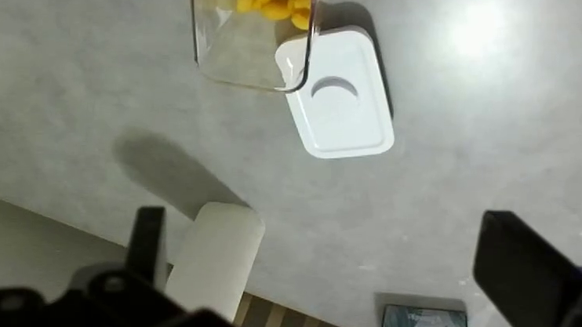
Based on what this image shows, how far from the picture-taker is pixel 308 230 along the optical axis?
86.4cm

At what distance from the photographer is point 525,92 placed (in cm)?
63.9

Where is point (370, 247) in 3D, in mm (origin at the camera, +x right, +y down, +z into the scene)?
(113, 122, 856)

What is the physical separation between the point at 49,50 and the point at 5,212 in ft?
1.315

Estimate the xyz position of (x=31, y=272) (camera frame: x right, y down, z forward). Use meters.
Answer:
(-0.446, 0.189, 0.946)

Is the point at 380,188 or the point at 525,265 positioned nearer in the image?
the point at 525,265

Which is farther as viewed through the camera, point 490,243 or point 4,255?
point 4,255

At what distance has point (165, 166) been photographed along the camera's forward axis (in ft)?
2.763

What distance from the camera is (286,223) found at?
33.91 inches

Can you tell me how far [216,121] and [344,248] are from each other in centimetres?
27.6

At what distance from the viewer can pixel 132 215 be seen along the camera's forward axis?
942 mm

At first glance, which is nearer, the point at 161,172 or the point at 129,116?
the point at 129,116

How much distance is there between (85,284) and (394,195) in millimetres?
688

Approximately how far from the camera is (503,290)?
0.504ft

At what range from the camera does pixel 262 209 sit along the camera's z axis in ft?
2.807

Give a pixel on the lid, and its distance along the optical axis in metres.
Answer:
(347, 126), 0.692 metres

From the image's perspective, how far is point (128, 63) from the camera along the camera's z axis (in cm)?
72.7

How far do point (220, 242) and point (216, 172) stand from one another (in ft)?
0.337
